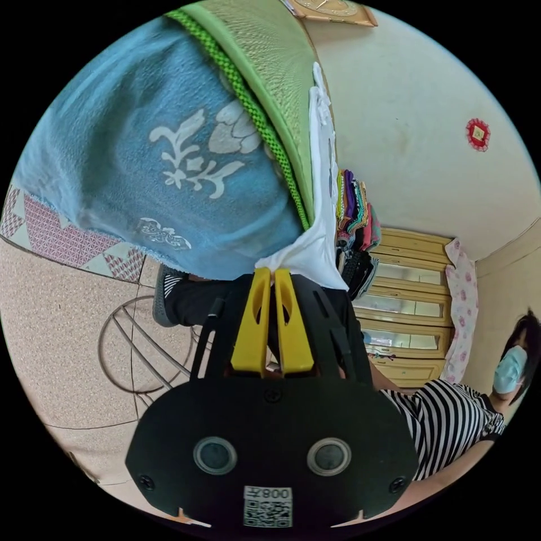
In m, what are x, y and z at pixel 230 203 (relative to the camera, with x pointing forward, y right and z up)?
(0.118, -0.034, 0.058)

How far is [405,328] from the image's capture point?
1.38 m

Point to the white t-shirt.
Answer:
(321, 242)

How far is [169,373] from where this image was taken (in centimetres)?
63.2

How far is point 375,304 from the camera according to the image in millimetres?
1578

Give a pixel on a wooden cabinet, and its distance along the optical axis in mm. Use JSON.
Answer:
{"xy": [411, 282], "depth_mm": 1429}

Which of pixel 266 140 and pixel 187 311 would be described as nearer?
pixel 266 140

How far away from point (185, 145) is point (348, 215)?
3.961 feet

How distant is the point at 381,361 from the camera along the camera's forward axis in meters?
1.39

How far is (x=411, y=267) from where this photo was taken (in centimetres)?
144.6

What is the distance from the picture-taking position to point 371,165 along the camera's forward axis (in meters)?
0.93

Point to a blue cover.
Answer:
(141,141)

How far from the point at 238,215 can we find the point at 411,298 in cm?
210.5

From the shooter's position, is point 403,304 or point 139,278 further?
point 403,304

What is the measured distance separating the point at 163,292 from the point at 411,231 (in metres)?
2.44

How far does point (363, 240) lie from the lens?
4.288 ft

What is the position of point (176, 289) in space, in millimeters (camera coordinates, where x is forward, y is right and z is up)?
(435, -296, -44)

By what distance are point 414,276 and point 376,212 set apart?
2.888 feet

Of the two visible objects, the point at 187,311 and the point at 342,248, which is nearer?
the point at 187,311

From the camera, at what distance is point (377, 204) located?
134.1cm
